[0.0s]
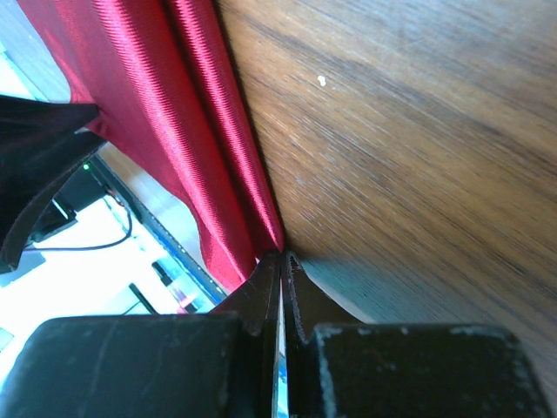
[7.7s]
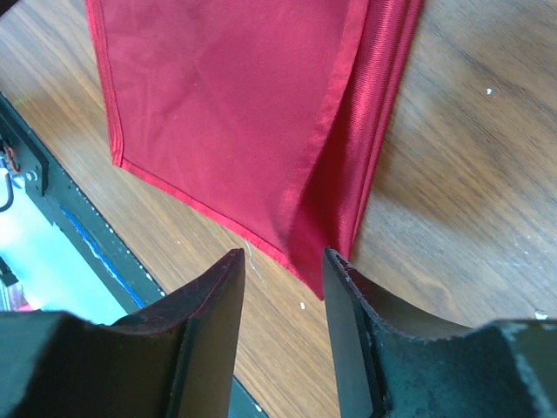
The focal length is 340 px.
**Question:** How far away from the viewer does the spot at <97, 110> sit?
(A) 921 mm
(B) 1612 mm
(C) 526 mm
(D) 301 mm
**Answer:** D

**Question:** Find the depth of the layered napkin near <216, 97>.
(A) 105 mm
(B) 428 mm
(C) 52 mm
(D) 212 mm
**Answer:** D

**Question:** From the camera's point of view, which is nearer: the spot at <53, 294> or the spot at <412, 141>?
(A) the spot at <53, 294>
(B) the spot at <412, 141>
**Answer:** B

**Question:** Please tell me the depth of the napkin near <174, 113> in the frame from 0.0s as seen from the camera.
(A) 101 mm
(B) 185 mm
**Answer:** A

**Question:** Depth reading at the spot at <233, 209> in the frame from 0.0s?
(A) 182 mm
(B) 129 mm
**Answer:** B

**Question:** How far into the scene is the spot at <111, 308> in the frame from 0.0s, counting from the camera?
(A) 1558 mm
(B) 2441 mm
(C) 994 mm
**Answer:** B

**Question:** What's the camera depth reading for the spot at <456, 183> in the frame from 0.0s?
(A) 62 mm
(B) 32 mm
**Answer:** A

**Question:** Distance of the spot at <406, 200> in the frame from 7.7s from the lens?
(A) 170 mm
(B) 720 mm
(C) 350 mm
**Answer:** A

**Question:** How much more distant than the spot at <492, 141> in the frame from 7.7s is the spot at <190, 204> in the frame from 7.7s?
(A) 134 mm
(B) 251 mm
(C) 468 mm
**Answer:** A

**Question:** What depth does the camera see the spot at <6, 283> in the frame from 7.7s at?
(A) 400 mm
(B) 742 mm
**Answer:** B

